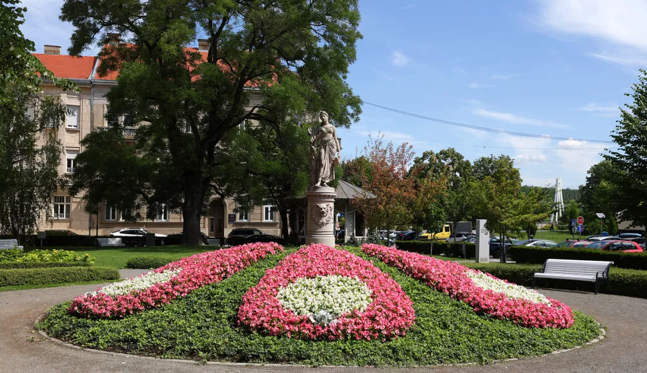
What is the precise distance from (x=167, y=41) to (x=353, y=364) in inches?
880

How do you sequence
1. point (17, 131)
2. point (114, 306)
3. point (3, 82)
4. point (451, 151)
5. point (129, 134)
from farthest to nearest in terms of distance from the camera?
1. point (451, 151)
2. point (129, 134)
3. point (17, 131)
4. point (3, 82)
5. point (114, 306)

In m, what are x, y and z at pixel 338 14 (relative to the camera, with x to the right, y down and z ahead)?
(0.77, -8.78, 28.36)

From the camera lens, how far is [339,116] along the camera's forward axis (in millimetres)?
30062

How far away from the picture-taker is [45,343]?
8.45 meters

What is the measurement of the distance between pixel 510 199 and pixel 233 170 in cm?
1396

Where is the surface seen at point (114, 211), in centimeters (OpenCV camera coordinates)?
(-1811, 214, 4812)

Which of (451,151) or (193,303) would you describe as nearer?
(193,303)

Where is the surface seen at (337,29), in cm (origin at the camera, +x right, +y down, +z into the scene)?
(74, -810, 2872)

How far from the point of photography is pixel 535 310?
31.3ft

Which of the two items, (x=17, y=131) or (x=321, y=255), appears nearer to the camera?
(x=321, y=255)

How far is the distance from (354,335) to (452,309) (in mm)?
2311

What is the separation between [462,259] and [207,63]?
17015 millimetres

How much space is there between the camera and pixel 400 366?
287 inches

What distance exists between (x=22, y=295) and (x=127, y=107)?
1578 centimetres

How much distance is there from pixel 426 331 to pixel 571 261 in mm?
9239

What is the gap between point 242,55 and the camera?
27.2 meters

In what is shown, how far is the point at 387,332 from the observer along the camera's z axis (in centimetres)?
809

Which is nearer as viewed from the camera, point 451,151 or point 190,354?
point 190,354

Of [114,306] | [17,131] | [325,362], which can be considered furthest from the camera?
[17,131]

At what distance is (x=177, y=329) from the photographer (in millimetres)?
8297

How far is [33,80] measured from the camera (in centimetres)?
1584

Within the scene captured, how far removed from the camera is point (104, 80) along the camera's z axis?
4859 centimetres
